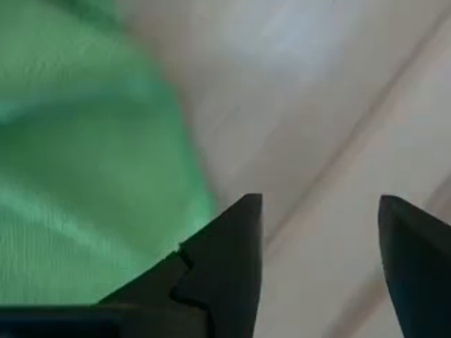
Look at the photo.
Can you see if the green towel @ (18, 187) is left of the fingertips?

yep

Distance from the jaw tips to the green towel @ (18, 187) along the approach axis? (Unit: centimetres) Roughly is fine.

The gripper's remaining advance to be level with the green towel @ (18, 187) is 4 cm.

